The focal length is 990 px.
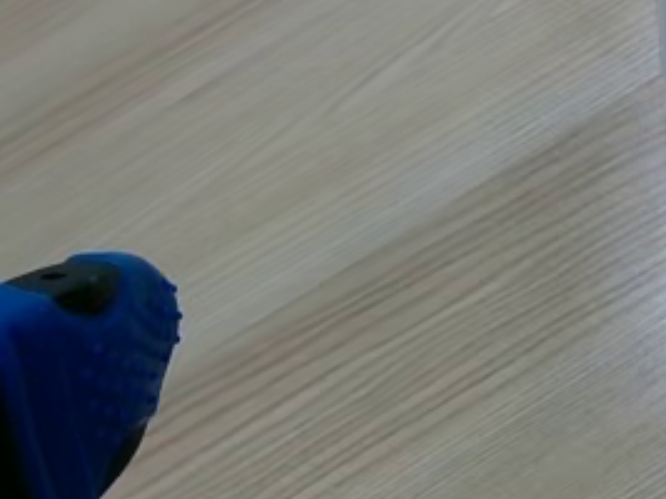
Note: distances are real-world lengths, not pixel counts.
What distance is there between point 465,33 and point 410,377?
0.159 metres

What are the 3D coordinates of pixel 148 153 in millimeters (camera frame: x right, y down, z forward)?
(-79, -42, 448)

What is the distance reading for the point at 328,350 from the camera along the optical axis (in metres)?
0.348

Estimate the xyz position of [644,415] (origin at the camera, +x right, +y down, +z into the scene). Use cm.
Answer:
(9.4, 5.0, 28.5)

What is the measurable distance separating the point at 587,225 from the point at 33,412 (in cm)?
26.4

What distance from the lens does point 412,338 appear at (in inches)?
13.23

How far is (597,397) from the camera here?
0.966ft

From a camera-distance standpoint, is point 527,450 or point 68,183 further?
point 68,183

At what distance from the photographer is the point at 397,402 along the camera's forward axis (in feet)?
1.063

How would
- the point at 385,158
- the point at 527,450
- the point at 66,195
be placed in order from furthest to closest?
1. the point at 66,195
2. the point at 385,158
3. the point at 527,450

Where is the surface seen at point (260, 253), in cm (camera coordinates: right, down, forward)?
(-2.6, 0.2, 38.7)

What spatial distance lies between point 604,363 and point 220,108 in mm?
221

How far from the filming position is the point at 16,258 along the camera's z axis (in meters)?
0.444

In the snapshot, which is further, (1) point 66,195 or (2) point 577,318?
(1) point 66,195

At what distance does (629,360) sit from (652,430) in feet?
0.081

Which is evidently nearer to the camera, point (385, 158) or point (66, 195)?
point (385, 158)

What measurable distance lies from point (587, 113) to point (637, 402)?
12.1 cm

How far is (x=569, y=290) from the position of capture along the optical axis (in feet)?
1.049

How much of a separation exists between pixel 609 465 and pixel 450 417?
2.16 inches

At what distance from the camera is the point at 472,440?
0.305 meters

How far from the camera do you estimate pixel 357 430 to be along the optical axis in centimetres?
32.5

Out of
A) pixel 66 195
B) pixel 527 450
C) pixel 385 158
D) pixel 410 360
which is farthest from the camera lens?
pixel 66 195

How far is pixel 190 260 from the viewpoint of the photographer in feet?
1.313
